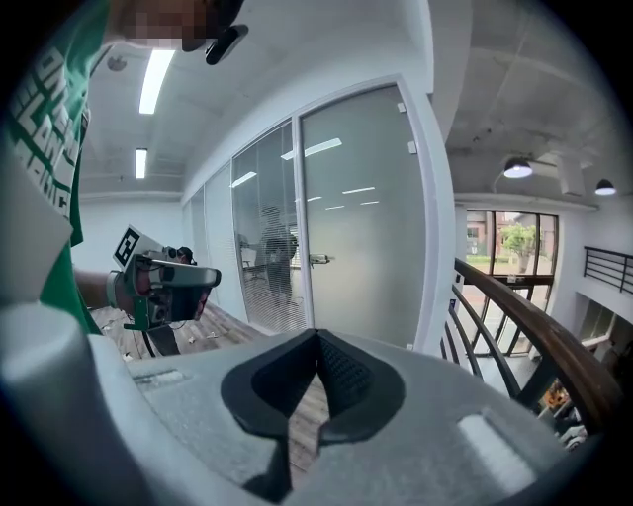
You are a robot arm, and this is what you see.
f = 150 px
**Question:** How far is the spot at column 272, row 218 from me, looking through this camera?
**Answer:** Approximately 4.8 feet

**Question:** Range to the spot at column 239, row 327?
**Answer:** Approximately 6.3 feet

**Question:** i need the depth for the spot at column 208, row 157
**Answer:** Approximately 7.3 feet

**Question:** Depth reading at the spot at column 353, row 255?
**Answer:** Approximately 3.7 feet

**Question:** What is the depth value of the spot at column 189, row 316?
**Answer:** Approximately 0.6 feet

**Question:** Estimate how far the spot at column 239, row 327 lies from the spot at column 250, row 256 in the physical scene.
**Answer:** Approximately 3.7 feet

